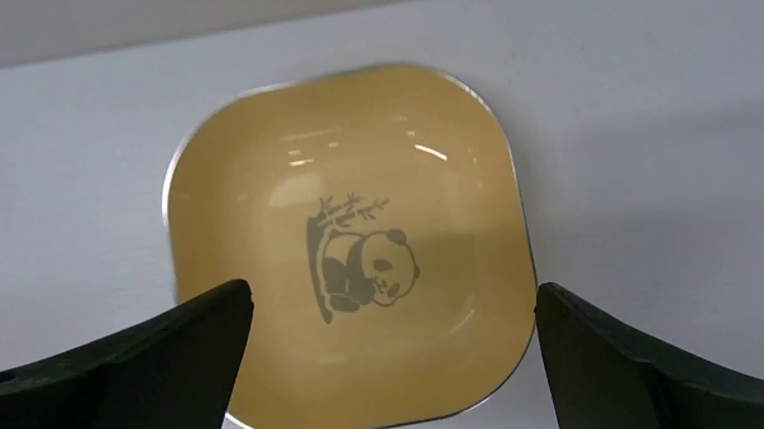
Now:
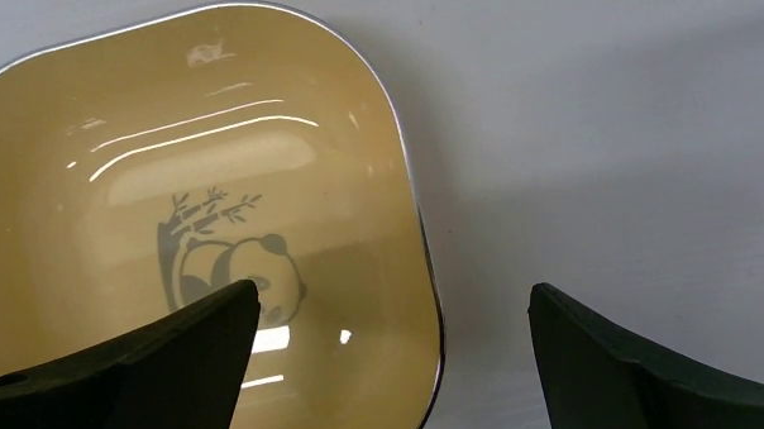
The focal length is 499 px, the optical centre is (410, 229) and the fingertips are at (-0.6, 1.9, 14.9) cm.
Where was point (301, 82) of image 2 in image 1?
[432, 120]
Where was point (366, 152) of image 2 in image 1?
[478, 172]
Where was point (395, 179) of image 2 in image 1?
[502, 193]
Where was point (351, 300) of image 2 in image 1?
[453, 280]
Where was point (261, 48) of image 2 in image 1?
[409, 96]
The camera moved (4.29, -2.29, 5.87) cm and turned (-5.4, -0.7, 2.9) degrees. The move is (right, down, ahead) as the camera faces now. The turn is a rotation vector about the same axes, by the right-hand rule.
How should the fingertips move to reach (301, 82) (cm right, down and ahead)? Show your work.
Match in image 1: (432, 120)
Lens distortion: small
With the camera's turn undone = (432, 120) rotated by (5.4, 0.7, -2.9) degrees = (432, 68)
Disparity in x = 432 - 301 = 131 px
Pixels from centre = 432 - 410 = 22 px
Depth = (focal length × move right - pixels from centre × move ahead) / disparity = (499 × 4.29 - 22 × 5.87) / 131 = (2140.71 - 129.14) / 131 = 2011.57 / 131 = 15.4 cm
Right of the camera = (x - centre x) × depth / focal length = (301 - 410) × 15.4 / 499 = -3.4 cm
Down from the camera = (y - centre y) × depth / focal length = (82 - 229) × 15.4 / 499 = -4.5 cm
Offset = (right, down, depth) - fingertips = (-3.4, -4.5, 15.4) - (-0.6, 1.9, 14.9) = (-2.8, -6.4, 0.5) cm
Between the fingers? no
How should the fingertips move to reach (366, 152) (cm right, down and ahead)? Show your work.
Match in image 1: (478, 172)
Lens distortion: small
With the camera's turn undone = (478, 172) rotated by (5.4, 0.7, -2.9) degrees = (481, 120)
Disparity in x = 481 - 366 = 115 px
Pixels from centre = 481 - 410 = 71 px
Depth = (focal length × move right - pixels from centre × move ahead) / disparity = (499 × 4.29 - 71 × 5.87) / 115 = (2140.71 - 416.77) / 115 = 1723.94 / 115 = 15.0 cm
Right of the camera = (x - centre x) × depth / focal length = (366 - 410) × 15.0 / 499 = -1.3 cm
Down from the camera = (y - centre y) × depth / focal length = (152 - 229) × 15.0 / 499 = -2.3 cm
Offset = (right, down, depth) - fingertips = (-1.3, -2.3, 15.0) - (-0.6, 1.9, 14.9) = (-0.7, -4.2, 0.1) cm
Between the fingers? no
